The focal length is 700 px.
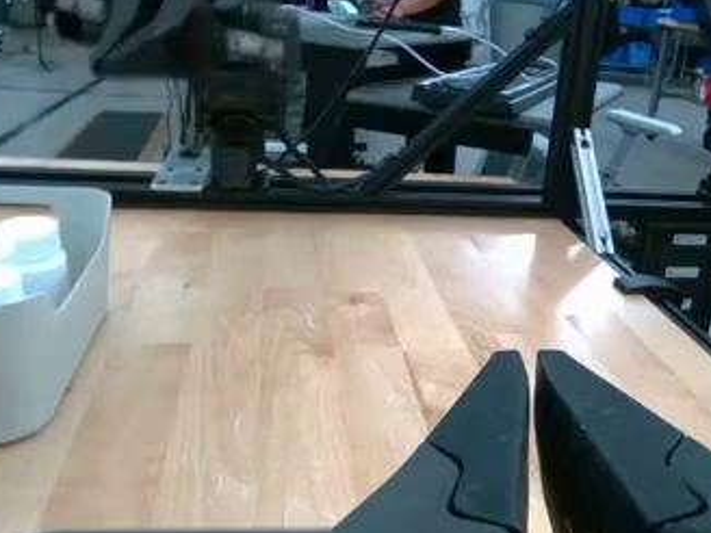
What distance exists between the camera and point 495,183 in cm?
86.9

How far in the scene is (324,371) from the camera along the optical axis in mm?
476

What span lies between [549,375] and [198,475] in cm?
31.8

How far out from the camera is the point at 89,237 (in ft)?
1.737

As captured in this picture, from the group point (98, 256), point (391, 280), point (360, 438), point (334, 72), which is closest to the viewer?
point (360, 438)

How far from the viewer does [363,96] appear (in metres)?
1.138

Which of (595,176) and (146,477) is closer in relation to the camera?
(146,477)

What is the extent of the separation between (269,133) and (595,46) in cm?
36.6

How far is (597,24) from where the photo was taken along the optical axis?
2.382 feet

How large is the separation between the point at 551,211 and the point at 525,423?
2.526ft

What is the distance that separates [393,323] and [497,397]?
1.503 feet

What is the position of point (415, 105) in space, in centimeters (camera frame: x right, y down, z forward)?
(9.5, -25.2, 108.7)

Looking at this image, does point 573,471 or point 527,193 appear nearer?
point 573,471

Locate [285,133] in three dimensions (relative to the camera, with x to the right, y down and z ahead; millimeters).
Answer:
(-72, -142, 763)

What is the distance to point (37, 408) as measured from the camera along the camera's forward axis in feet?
1.329

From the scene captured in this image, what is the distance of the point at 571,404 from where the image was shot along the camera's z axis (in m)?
0.081

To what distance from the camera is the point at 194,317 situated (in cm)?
54.1

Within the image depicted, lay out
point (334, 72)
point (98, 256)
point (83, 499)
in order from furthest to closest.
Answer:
point (334, 72)
point (98, 256)
point (83, 499)

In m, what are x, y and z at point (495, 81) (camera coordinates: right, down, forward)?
(0.154, -0.204, 0.753)

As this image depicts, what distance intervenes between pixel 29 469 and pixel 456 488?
1.212ft

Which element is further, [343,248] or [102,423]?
[343,248]

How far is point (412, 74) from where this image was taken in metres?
1.235

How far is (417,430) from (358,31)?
84.6cm
